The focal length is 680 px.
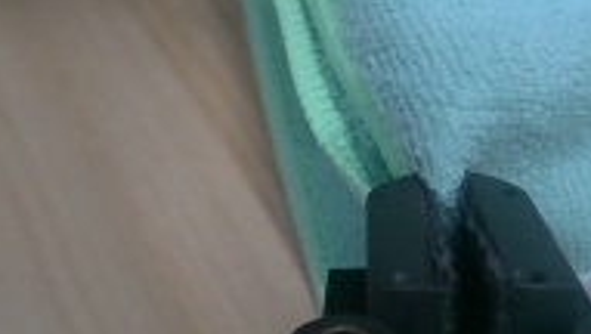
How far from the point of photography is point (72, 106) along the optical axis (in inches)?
6.98

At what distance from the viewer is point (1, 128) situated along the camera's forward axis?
0.18 meters

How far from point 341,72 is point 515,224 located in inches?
1.74

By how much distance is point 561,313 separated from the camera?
69mm

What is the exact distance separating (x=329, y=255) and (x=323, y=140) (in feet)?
0.14

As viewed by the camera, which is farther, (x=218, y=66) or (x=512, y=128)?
(x=218, y=66)

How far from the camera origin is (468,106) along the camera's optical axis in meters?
0.10

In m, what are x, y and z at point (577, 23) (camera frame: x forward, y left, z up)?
(0.111, -0.049, 0.025)

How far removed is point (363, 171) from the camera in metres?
0.11

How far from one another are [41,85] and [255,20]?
0.06 meters

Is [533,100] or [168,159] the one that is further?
[168,159]

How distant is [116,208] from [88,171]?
13 mm

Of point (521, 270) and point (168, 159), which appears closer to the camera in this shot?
point (521, 270)

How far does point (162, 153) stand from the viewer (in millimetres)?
168

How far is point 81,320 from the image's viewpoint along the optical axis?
150mm

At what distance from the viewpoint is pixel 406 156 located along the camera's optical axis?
100mm

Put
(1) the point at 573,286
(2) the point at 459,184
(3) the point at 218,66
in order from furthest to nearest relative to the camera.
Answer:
1. (3) the point at 218,66
2. (2) the point at 459,184
3. (1) the point at 573,286

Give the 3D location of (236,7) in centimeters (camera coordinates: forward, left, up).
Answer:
(18.8, 1.5, 4.3)

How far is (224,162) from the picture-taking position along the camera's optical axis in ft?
0.54

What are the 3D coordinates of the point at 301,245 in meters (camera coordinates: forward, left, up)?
(0.152, -0.002, -0.018)

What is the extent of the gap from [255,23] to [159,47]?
1.02 inches

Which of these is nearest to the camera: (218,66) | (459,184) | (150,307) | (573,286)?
(573,286)
